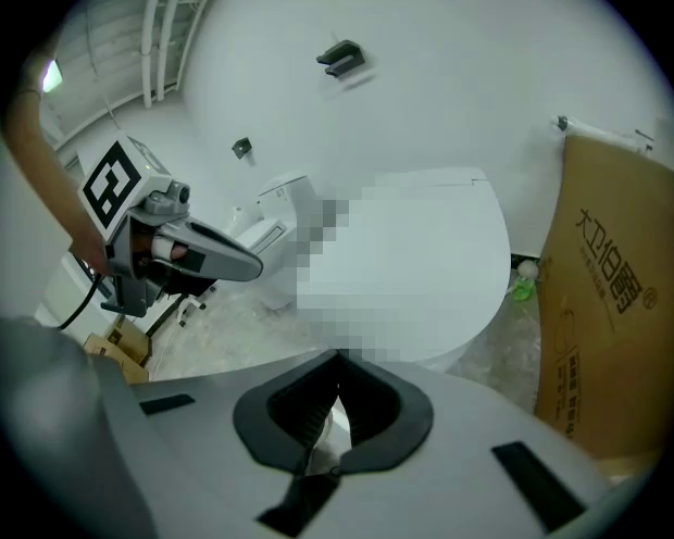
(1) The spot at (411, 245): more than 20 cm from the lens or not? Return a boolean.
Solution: true
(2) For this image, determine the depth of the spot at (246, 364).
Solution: 73.5 cm
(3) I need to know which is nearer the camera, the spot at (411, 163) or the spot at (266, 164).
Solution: the spot at (411, 163)
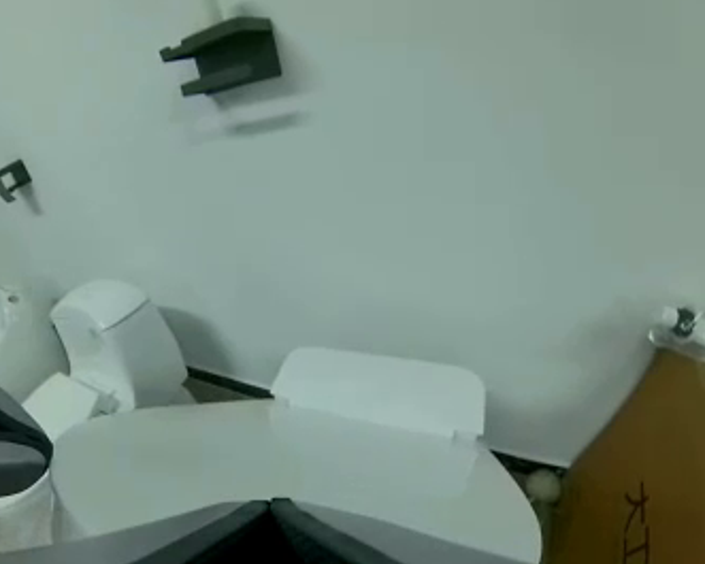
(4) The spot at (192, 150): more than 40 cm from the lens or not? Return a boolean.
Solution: true
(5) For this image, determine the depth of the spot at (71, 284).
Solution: 119.7 cm
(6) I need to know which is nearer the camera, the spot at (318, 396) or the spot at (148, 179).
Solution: the spot at (318, 396)
